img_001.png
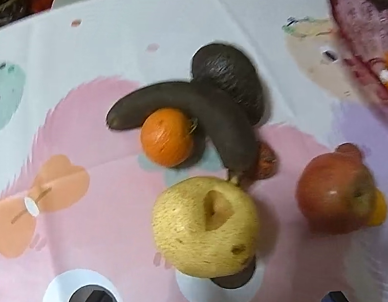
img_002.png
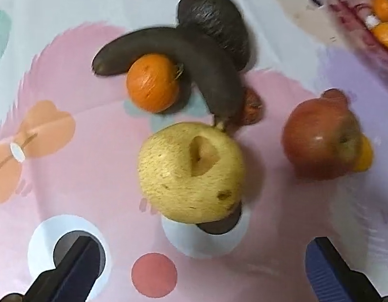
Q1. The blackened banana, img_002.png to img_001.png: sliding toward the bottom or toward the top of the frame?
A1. Toward the bottom

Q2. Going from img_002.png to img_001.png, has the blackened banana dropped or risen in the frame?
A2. Dropped

